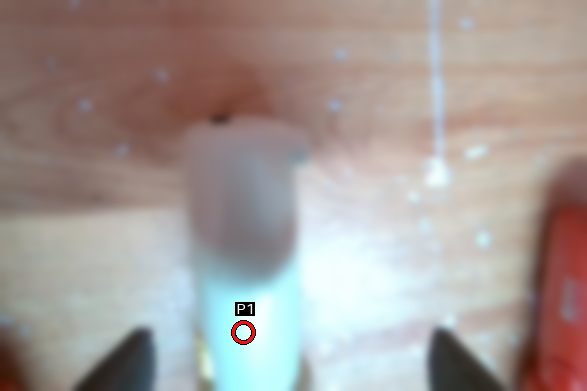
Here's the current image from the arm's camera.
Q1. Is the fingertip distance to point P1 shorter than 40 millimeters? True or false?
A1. True

